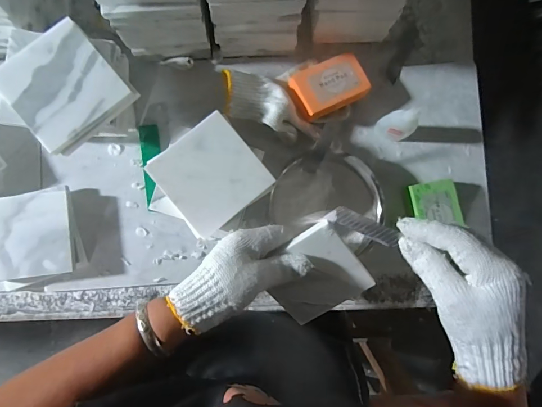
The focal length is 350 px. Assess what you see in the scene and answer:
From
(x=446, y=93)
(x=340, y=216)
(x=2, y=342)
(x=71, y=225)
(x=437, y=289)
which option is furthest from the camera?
(x=2, y=342)

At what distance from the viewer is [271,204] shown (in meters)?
0.44

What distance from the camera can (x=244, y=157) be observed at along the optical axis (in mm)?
369

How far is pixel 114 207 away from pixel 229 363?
263 millimetres

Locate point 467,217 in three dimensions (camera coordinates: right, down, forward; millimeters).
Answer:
(276, 20, 485)

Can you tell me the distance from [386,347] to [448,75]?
0.80m

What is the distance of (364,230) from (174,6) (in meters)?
0.30

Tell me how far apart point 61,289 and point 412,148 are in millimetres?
517

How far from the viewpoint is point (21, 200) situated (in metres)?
0.43

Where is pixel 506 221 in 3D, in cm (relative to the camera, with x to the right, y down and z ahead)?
(101.2, 7.6, 148.4)

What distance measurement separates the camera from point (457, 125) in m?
0.49

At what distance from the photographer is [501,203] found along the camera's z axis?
1.49 meters

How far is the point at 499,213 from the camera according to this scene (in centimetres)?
150.1

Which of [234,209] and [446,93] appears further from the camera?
[446,93]

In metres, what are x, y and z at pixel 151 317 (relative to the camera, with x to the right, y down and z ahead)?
(-0.107, 0.102, 0.309)

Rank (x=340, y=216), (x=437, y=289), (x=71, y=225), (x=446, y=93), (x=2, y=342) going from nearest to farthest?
(x=437, y=289) < (x=340, y=216) < (x=71, y=225) < (x=446, y=93) < (x=2, y=342)

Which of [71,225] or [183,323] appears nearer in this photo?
[183,323]

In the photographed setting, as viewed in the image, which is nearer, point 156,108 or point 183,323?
point 183,323

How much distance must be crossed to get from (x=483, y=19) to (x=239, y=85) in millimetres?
1468

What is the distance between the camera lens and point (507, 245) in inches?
58.12

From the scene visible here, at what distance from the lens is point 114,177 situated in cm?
46.5

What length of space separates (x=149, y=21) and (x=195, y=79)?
103 mm

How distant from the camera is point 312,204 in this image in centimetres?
44.7
